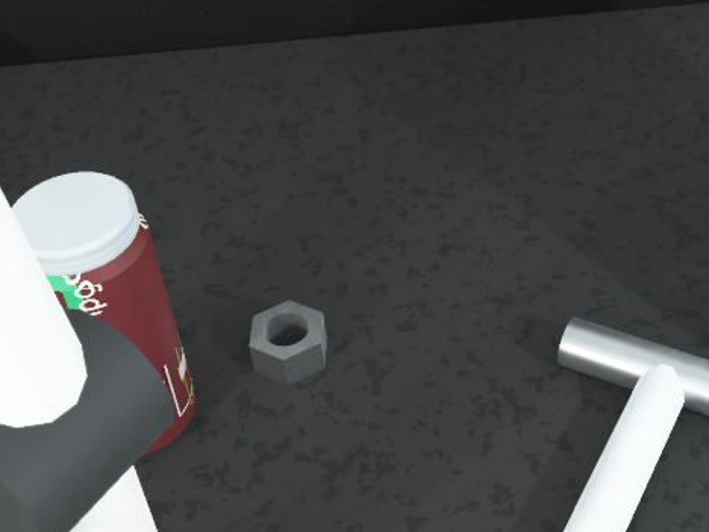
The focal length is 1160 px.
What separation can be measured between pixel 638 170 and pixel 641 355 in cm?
18.2

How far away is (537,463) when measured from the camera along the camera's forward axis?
57.2cm

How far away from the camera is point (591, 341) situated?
592mm

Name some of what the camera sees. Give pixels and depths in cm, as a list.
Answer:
- nut (294, 355): 61.2 cm
- hammer (624, 472): 53.3 cm

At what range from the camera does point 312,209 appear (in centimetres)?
72.8

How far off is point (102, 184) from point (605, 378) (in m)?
0.270

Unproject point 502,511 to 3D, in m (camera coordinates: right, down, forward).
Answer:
(0.070, 0.117, 0.554)

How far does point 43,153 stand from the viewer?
2.622ft

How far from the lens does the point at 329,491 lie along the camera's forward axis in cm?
57.2

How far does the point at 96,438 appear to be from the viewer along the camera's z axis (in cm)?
36.8

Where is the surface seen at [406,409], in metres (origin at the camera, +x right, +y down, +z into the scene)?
(0.027, 0.075, 0.604)

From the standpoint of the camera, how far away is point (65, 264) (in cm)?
50.4

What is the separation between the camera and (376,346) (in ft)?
2.096
